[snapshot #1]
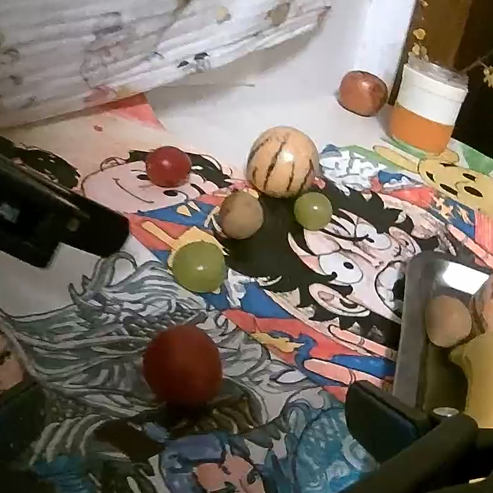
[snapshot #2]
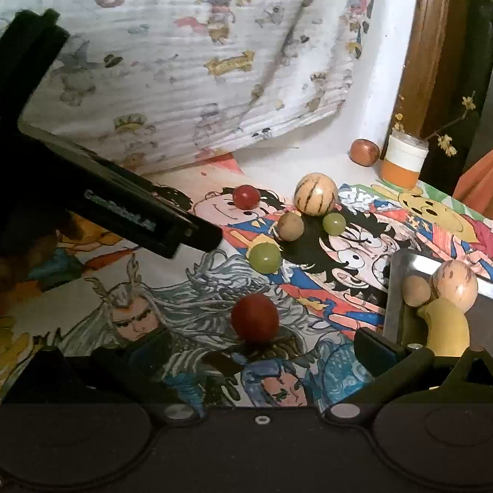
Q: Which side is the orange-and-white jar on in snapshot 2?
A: Right.
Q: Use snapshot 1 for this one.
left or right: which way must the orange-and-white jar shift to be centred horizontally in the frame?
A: Left.
